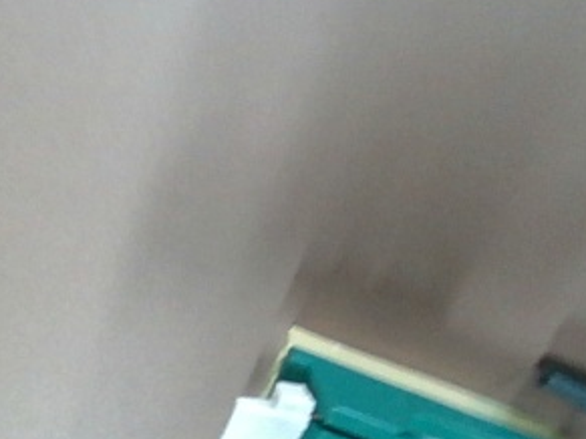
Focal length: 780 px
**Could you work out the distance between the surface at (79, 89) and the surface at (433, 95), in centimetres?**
13 cm.

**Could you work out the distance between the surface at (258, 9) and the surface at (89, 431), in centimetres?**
19 cm.

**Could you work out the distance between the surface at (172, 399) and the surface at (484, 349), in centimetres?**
13 cm.

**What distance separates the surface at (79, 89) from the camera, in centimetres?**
29 cm.

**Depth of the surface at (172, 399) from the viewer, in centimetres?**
33 cm.

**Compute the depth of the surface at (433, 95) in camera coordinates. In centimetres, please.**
29 cm.

